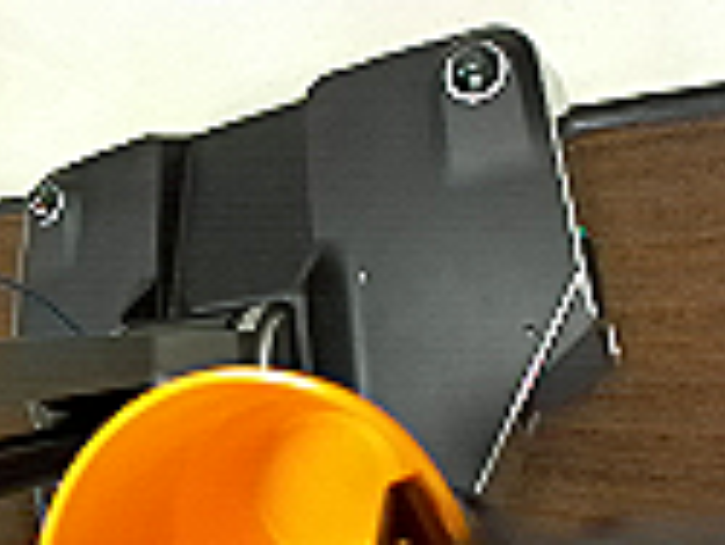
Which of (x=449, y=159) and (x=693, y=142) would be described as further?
(x=693, y=142)

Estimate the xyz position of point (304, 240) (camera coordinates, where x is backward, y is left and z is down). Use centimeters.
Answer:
(-52.8, 5.9, -3.2)

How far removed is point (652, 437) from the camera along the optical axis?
2.011 ft

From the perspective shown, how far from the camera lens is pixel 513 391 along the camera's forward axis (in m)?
0.400

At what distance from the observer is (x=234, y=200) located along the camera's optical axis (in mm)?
588

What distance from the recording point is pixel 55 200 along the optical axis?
0.638 m

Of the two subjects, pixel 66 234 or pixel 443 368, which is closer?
pixel 443 368

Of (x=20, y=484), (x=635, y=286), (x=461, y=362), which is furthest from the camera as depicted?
(x=635, y=286)

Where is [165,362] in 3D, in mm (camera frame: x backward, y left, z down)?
(-337, 128, 59)

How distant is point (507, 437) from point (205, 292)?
1.122 ft

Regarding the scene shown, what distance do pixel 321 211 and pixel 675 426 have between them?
1.541 feet

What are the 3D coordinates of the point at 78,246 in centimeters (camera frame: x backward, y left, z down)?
(-62.1, 34.2, -3.2)

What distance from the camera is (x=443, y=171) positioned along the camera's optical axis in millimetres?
463

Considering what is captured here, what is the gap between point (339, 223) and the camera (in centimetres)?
48.6

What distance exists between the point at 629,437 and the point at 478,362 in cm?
33.0

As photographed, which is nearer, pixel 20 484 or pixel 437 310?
pixel 20 484

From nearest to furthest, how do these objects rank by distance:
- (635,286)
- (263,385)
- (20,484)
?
(263,385)
(20,484)
(635,286)

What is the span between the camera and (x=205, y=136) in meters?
0.634

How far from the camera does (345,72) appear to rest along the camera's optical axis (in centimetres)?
51.9

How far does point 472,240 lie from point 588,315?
0.107m

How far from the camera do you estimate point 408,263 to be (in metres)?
0.455

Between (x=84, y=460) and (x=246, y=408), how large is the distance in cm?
4.4

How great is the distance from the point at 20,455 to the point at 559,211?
0.394m
